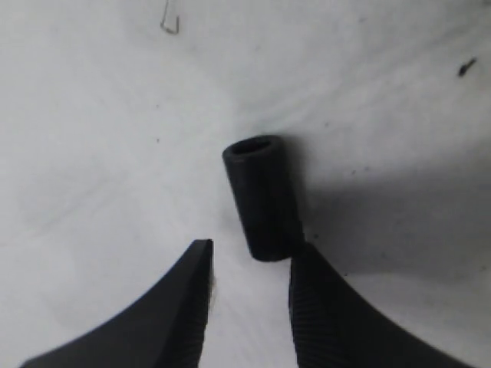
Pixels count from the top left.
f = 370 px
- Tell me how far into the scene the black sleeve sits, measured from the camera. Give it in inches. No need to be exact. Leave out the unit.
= 4
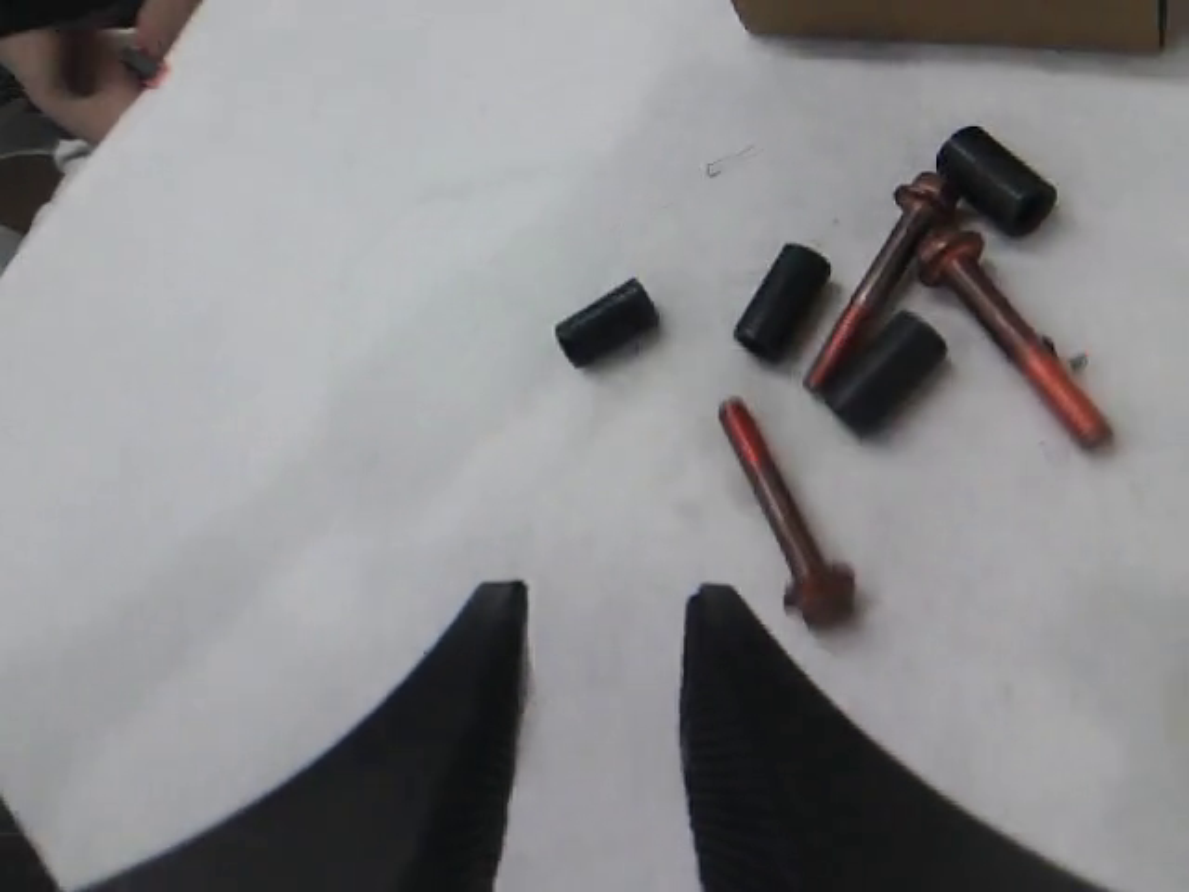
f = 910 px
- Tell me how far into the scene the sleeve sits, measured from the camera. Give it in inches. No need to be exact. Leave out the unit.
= 12
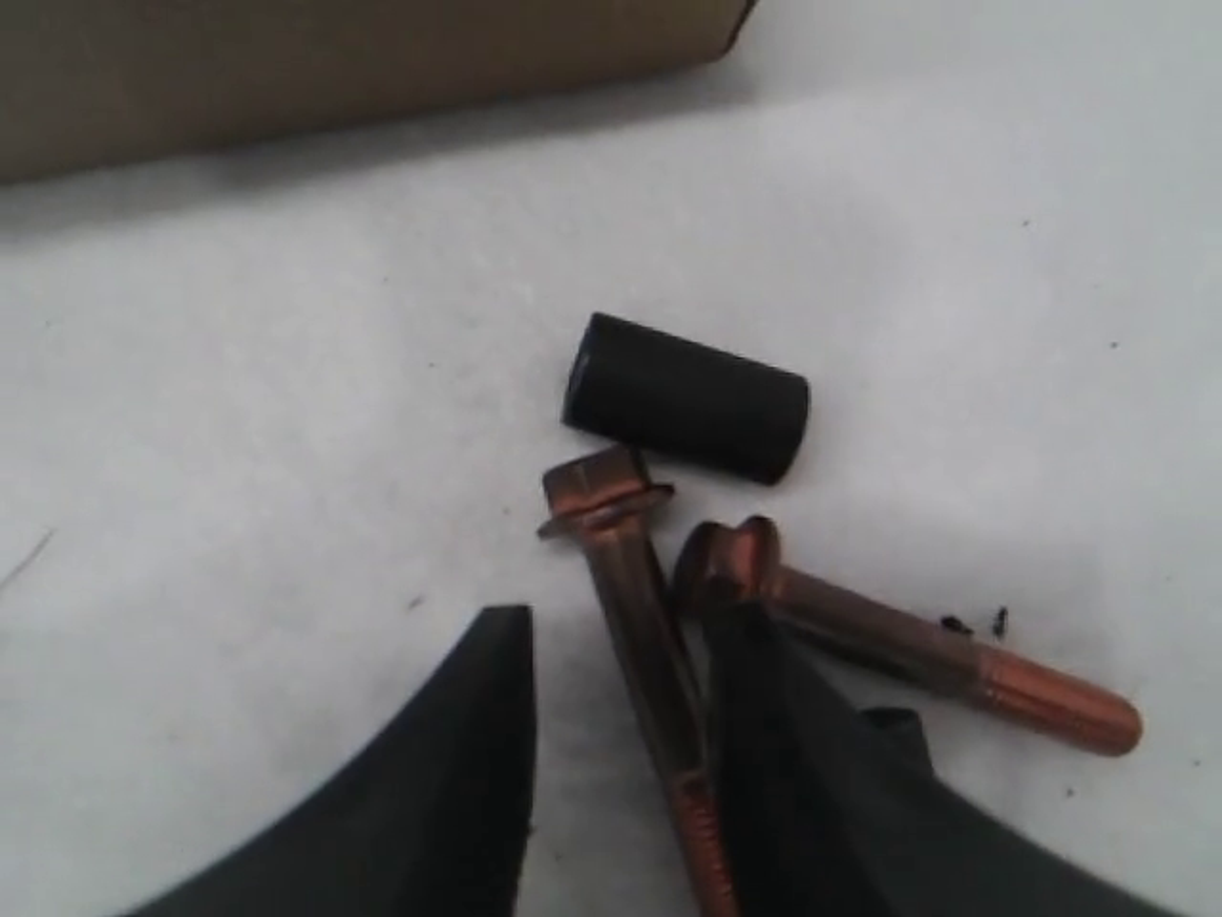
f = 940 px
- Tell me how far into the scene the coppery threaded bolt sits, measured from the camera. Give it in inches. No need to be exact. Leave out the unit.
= 5
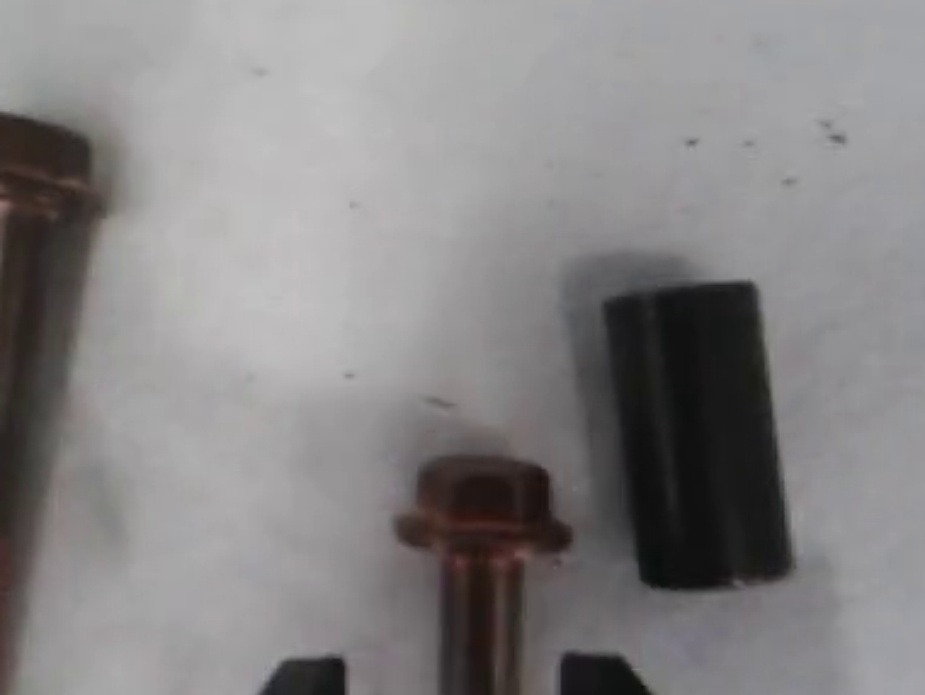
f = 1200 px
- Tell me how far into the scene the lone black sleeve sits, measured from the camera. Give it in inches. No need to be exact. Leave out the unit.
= 5
